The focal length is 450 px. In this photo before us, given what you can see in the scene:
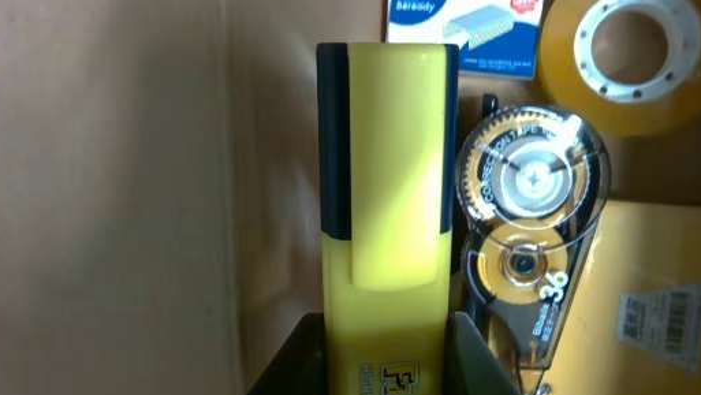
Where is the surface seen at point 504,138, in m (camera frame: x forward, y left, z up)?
(0.139, -0.050, 0.019)

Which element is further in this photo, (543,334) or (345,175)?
(543,334)

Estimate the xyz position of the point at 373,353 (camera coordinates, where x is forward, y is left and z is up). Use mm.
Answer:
(81, -4, -28)

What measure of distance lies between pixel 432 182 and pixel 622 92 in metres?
0.099

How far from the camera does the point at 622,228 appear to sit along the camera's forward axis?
14.4 cm

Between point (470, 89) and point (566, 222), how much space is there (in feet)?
0.184

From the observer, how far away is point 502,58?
0.474 feet

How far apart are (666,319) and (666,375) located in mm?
20

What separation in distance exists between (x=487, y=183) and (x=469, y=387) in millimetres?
89

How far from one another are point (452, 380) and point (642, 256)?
0.109m

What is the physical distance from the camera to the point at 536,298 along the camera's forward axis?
0.142 metres

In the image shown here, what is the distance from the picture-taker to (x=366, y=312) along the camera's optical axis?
79 mm

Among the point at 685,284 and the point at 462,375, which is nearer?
the point at 462,375

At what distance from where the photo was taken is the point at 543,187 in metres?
0.137

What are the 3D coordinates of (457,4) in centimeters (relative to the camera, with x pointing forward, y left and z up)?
(14.8, -3.7, 6.6)

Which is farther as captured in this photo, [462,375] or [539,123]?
[539,123]

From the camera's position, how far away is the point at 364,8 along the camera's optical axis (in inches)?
5.59

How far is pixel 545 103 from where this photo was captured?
0.484 ft

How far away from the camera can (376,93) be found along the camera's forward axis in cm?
6.8

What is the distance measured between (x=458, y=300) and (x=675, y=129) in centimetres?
8.9

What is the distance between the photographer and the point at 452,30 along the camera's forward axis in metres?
0.149
